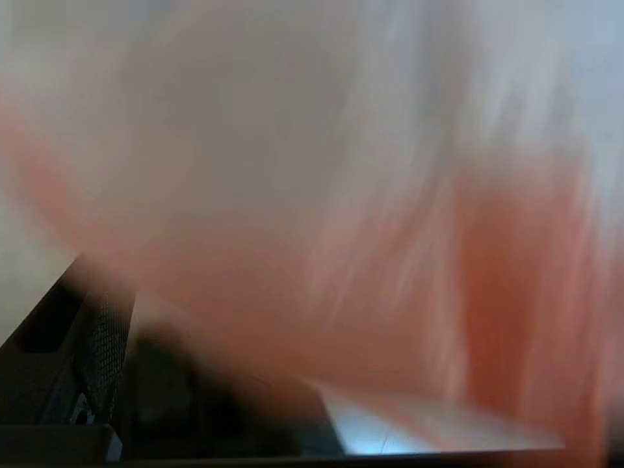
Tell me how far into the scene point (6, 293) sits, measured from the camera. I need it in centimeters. about 40.8 cm
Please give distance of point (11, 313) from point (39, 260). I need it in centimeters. about 7.7 cm
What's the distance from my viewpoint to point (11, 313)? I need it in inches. about 16.6 in
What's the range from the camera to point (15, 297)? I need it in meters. about 0.413 m
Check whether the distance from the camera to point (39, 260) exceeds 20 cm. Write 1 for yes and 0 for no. 1
